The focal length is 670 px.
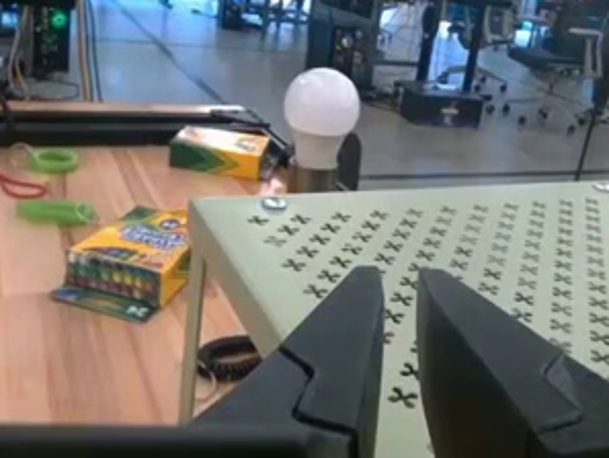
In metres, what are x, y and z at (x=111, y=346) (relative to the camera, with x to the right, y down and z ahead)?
(-0.115, 0.070, 0.415)

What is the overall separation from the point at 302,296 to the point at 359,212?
70mm

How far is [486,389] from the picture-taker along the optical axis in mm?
73

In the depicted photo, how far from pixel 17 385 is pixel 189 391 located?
0.515ft

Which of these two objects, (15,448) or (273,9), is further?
(273,9)

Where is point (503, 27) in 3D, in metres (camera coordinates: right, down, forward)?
(1.173, -1.181, 3.759)

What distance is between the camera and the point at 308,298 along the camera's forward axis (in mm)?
187

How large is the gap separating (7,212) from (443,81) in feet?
13.08

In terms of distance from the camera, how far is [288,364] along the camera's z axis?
0.235 ft

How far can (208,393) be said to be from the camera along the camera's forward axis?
1.255 ft

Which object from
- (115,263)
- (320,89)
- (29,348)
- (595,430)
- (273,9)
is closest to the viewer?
(595,430)

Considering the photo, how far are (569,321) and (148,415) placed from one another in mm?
243

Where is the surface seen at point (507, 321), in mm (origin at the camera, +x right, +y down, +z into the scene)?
(26, 12, 83)

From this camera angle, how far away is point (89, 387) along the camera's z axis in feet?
1.24

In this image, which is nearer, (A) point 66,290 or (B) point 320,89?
(A) point 66,290

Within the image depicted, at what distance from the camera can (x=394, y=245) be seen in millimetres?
227

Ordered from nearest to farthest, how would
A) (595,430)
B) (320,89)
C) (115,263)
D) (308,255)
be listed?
(595,430) → (308,255) → (115,263) → (320,89)

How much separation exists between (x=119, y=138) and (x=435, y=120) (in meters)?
3.96

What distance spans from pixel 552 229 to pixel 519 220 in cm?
1.3

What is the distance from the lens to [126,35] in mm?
4242

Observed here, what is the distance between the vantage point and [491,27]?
3.79 metres

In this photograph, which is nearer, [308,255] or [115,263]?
[308,255]

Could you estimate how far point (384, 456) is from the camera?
134mm
